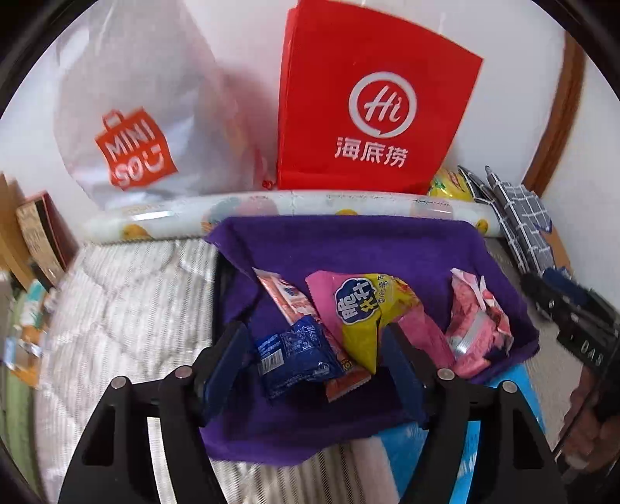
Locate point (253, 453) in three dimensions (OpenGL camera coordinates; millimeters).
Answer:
(-36, -112, -105)

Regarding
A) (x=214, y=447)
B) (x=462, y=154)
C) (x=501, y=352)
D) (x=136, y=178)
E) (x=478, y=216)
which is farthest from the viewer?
(x=462, y=154)

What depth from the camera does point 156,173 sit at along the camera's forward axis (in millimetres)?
202

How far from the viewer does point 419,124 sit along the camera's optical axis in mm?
241

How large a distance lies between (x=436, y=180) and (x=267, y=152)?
28.5cm

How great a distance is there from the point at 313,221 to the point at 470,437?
242 mm

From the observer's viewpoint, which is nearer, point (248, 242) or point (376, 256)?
point (248, 242)

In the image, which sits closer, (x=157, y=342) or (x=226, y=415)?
(x=226, y=415)

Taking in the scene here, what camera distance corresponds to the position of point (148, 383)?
6.6 cm

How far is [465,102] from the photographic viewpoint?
20.6 centimetres

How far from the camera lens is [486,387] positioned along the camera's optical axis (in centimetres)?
6.6

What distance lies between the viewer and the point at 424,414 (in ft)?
0.20

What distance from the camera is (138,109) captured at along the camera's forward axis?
0.14m

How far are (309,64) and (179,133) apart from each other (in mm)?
148

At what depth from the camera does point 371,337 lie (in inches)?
5.94

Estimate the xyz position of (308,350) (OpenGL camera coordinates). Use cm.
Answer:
(-0.4, -5.9, -15.5)

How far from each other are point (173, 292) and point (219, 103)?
200mm

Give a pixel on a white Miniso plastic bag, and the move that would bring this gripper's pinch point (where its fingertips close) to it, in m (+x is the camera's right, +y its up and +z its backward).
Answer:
(135, 127), offset (-0.177, 0.169, -0.025)
